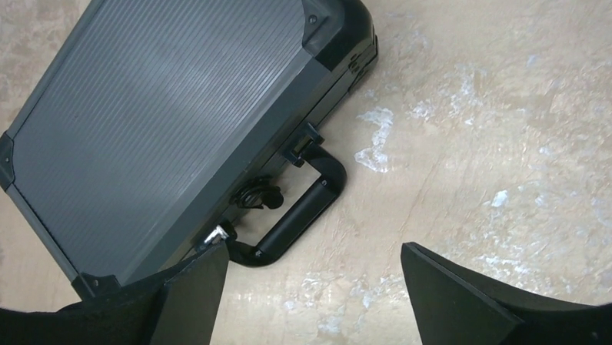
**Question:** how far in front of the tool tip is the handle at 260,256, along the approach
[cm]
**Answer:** ~9.4 centimetres.

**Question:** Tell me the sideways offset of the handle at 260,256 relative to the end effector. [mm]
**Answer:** Left 53 millimetres.

